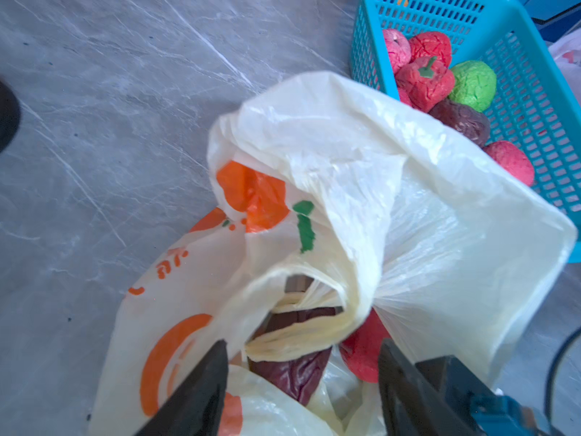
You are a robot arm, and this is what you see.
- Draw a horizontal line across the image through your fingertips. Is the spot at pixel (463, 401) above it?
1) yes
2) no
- 2
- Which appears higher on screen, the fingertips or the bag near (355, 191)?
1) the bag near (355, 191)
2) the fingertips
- 1
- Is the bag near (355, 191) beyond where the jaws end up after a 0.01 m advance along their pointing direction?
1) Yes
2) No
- 1
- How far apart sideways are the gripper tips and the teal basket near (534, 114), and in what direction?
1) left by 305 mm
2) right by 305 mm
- 2
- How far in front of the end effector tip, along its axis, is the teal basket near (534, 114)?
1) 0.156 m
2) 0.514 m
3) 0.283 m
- 3
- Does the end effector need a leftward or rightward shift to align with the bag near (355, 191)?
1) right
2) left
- 1
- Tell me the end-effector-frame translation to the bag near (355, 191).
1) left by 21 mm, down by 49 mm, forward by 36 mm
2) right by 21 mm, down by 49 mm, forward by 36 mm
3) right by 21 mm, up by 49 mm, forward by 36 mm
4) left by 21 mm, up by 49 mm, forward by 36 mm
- 3
